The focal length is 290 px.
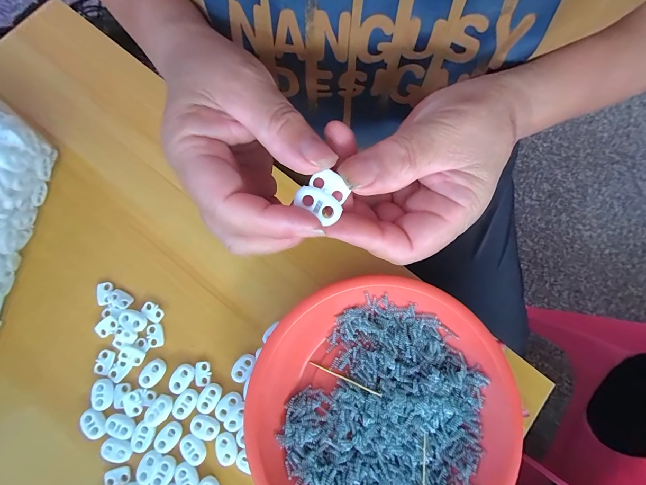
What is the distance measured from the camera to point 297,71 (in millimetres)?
199

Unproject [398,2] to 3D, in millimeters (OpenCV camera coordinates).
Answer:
(41, -131, 160)

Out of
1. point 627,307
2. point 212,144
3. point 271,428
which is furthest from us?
point 627,307

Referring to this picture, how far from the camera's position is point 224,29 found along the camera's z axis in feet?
0.611

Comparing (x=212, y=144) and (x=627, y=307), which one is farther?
(x=627, y=307)

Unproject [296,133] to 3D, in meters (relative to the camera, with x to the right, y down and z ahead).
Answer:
(-0.011, -0.047, 0.125)

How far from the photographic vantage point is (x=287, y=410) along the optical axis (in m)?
0.225

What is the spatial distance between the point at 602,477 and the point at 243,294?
529 mm

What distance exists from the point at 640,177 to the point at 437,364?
111.3cm

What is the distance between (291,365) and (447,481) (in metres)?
0.142

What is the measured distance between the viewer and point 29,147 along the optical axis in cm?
23.0

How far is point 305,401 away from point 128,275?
0.180 m

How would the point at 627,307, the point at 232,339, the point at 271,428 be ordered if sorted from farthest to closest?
the point at 627,307 > the point at 232,339 > the point at 271,428

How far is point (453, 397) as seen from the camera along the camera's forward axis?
0.741 ft

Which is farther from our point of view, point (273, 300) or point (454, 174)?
point (273, 300)

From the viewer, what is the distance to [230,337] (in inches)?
9.47

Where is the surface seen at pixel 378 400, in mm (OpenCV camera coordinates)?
(42, 120, 223)

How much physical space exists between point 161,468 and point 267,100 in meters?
0.265

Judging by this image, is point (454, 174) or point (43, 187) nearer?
point (454, 174)

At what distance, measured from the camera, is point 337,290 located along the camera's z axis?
0.225 meters

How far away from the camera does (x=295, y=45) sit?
0.185 meters

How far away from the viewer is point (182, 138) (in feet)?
0.409

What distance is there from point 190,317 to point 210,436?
0.296 feet
